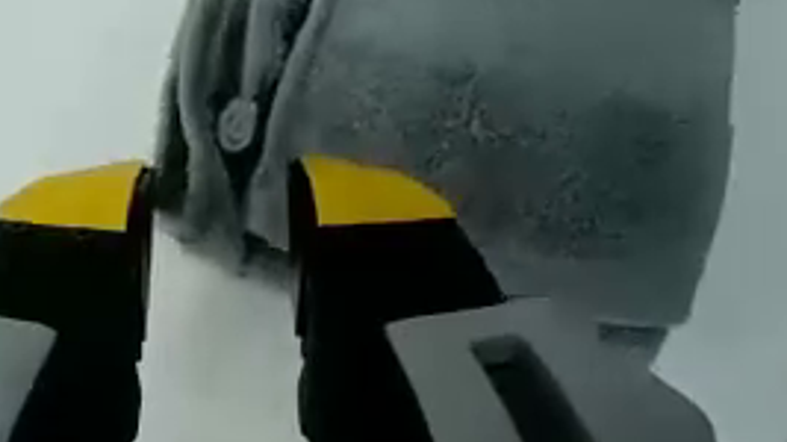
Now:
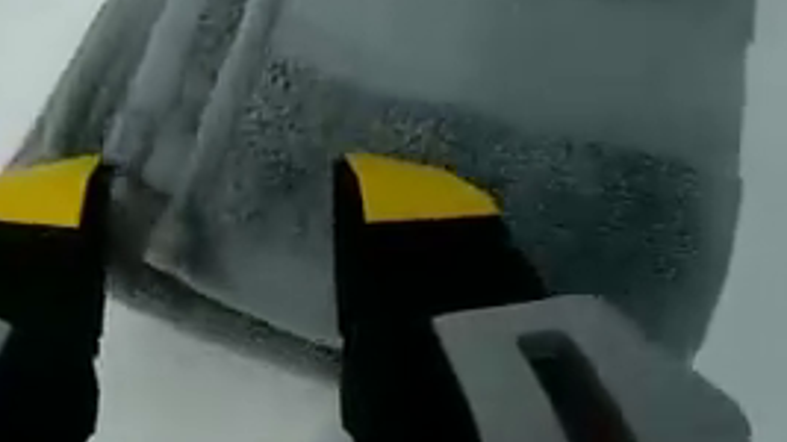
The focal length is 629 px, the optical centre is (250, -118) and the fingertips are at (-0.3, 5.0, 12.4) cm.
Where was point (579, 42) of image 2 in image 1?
[584, 8]
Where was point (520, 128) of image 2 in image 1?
[543, 89]
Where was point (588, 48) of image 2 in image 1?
[591, 13]
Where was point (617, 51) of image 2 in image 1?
[617, 15]
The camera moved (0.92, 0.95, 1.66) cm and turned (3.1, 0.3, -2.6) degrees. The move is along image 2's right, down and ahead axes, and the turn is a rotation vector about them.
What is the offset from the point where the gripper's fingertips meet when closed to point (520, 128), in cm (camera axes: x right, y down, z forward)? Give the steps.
Match in image 1: (543, 89)
Lens distortion: too large to triangulate
Depth ≈ 13.0 cm
Right of the camera ≈ 6.4 cm
Down from the camera ≈ 5.8 cm
From the fingertips = (right, down, depth) - fingertips = (6.4, 5.8, 13.0) - (-0.3, 5.0, 12.4) = (6.7, 0.8, 0.6) cm
If I closed now, would that point be between the fingertips? no
